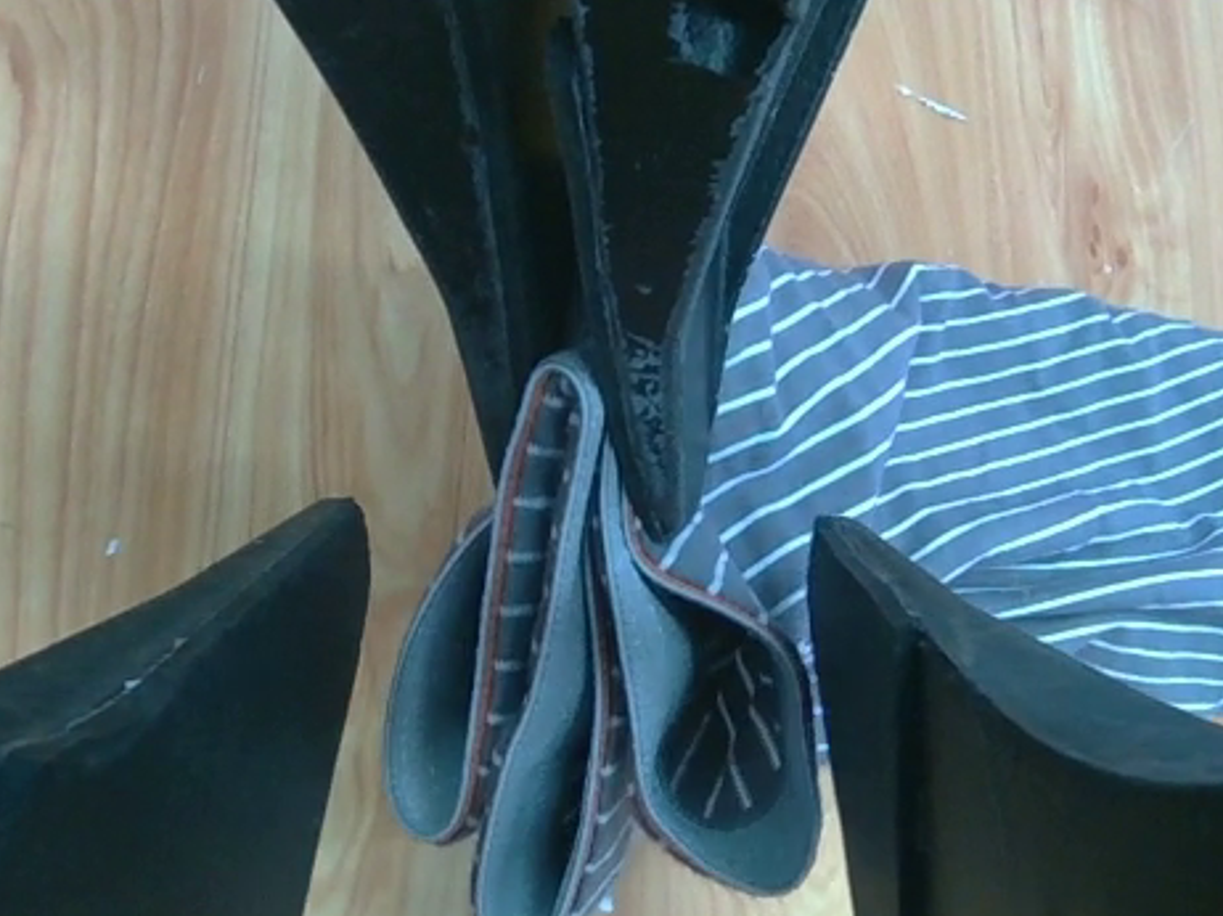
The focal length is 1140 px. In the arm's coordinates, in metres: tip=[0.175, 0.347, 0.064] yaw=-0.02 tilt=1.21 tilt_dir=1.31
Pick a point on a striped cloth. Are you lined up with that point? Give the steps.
Striped cloth: at (1057, 438)
Where the gripper would land if lowered vertically: (583, 535)
Offset right in the image ≈ 0.133 m
Offset up in the image ≈ 0.035 m
Image right, in the arm's axes = (cos(yaw), sin(yaw)) = (cos(-0.02), sin(-0.02)) = (1.000, -0.020)
Image up, in the arm's axes = (-sin(yaw), cos(yaw)) = (0.020, 1.000)
Move = offset right * image right + offset up * image up = 0.133 * (1.000, -0.020) + 0.035 * (0.020, 1.000) = (0.134, 0.032) m
Target = tip + move = (0.175, 0.347) + (0.134, 0.032) = (0.309, 0.379) m
Length of the move = sqrt(0.134^2 + 0.032^2) = 0.138 m
Lined up (within 0.02 m)? 0.138 >= 0.02, so no
